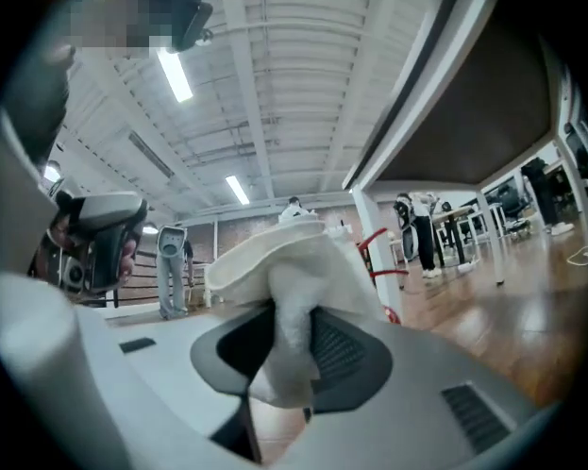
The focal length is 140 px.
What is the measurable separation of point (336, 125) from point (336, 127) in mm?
56

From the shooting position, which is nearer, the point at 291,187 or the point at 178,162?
the point at 178,162

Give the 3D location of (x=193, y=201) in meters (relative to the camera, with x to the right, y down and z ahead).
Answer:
(-3.152, -1.039, 3.877)

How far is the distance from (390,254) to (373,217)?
124mm

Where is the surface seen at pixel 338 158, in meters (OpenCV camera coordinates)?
(0.984, -1.698, 2.834)

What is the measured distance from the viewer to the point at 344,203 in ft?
14.897

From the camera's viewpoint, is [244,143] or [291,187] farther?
[291,187]

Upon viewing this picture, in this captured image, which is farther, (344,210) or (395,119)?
(344,210)

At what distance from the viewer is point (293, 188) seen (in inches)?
165.22

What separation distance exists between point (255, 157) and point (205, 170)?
50.24 inches

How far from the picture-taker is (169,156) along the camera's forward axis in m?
2.038

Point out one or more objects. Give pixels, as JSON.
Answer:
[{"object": "red lever", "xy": [367, 242]}, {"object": "cloth", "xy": [287, 293]}]

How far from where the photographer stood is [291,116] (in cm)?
204.4

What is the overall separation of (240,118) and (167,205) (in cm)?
384.3

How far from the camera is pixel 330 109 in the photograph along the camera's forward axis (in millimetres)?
1944

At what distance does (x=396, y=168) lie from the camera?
0.381m

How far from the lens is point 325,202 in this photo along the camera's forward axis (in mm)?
4550

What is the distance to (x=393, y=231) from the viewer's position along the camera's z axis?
435.0 centimetres
